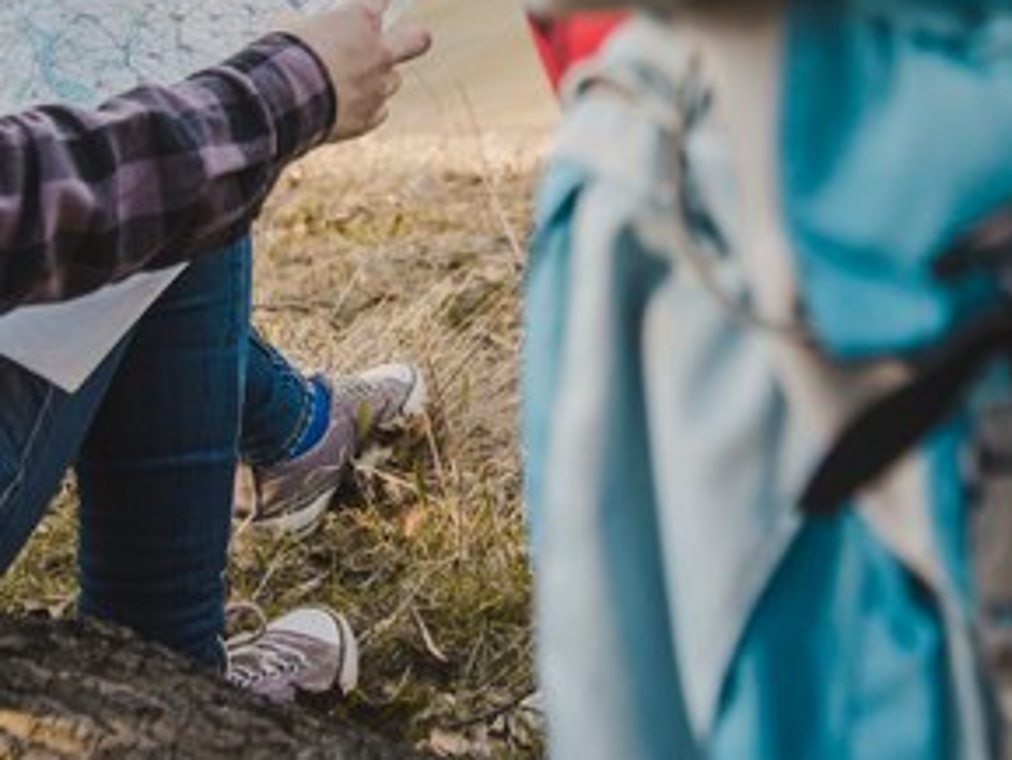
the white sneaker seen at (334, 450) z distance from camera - 286.1cm
